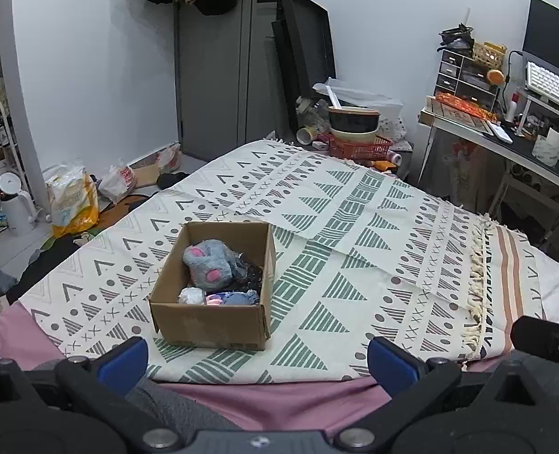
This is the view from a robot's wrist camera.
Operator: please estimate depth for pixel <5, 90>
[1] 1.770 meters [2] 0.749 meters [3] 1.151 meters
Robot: [3]
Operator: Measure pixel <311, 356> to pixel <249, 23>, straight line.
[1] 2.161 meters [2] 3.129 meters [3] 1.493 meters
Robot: [3]
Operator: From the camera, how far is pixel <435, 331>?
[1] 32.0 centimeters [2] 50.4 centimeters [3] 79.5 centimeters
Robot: [2]
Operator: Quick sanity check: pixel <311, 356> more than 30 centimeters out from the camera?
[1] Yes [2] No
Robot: [1]
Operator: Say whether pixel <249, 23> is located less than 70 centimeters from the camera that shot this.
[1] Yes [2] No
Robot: [2]
